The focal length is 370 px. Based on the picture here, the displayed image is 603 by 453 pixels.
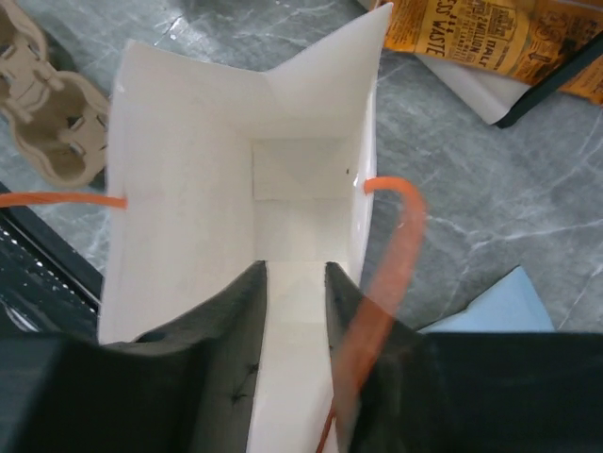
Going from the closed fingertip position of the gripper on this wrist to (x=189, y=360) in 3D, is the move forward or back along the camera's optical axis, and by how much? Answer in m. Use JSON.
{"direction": "back", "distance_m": 0.096}

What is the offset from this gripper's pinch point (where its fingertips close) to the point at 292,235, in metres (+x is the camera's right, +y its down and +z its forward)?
(-0.013, -0.006, 0.270)

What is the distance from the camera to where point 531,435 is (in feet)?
0.094

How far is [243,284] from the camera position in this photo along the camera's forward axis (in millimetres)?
117

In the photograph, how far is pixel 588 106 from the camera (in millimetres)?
409

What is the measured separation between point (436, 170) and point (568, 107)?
162 millimetres

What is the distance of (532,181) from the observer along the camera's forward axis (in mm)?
415

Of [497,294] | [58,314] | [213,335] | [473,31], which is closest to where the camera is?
[213,335]

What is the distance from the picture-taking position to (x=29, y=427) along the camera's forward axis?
0.029 m

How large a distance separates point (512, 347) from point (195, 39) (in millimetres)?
454

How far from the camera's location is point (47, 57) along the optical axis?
369 mm

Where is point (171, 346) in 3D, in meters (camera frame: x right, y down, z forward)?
(-0.025, 0.022, 0.067)

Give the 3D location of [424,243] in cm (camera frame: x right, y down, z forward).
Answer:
(13.2, 2.2, 42.1)

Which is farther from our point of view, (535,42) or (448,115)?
(448,115)

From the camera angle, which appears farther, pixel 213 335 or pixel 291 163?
pixel 291 163

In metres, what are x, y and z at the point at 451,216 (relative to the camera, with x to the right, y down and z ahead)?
(0.162, -0.009, 0.419)

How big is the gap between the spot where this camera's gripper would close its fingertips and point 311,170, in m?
0.275

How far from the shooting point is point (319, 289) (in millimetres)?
421

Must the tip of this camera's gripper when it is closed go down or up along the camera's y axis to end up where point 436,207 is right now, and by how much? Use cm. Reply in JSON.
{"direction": "up", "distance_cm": 3.8}

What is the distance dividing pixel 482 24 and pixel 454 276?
0.856ft

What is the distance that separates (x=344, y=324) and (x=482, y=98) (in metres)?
0.379

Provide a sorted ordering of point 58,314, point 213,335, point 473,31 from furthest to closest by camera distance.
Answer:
point 58,314, point 473,31, point 213,335

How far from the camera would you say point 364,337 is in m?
0.077

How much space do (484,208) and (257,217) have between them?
25.7cm

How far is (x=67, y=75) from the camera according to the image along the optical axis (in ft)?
1.207

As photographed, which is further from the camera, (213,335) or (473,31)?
(473,31)

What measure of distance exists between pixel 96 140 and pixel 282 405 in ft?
1.191
